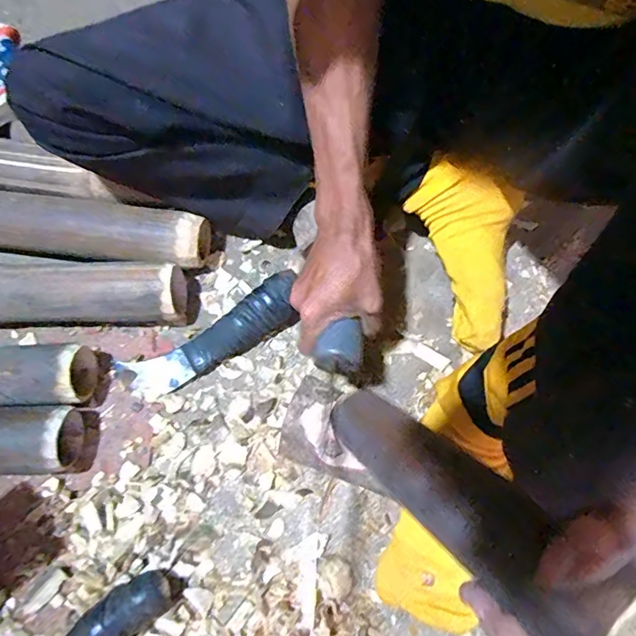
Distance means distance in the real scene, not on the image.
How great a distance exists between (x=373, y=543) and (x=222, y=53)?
440 millimetres

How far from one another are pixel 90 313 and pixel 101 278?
3.8 cm

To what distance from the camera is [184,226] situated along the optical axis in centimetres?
48.7

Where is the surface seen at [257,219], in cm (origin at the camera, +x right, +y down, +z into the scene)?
(-6.2, -10.1, 49.3)

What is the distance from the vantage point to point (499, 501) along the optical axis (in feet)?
0.81

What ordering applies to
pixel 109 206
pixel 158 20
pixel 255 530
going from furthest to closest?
pixel 109 206 → pixel 255 530 → pixel 158 20

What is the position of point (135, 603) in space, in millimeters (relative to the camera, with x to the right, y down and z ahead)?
(-146, 228, 384)

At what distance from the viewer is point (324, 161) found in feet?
1.24

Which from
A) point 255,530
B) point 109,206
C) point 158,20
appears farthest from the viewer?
point 109,206

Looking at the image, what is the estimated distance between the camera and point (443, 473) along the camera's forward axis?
27.4 centimetres

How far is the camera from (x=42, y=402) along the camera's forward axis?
426 millimetres

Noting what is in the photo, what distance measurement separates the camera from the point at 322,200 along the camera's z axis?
15.56 inches

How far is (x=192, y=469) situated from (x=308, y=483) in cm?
11.1

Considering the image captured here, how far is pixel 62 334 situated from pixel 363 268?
331 millimetres

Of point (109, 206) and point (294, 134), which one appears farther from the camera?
point (109, 206)

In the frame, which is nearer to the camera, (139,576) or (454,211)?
(139,576)

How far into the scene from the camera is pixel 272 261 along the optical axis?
0.53 m

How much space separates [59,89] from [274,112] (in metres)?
0.17

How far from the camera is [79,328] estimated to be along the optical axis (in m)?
0.50

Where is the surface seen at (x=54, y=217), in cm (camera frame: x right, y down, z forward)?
(-26.9, -10.2, 49.1)

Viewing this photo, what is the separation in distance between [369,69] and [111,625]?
46.9 cm

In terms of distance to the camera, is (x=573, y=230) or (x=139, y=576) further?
(x=573, y=230)

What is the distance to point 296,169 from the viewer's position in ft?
1.44
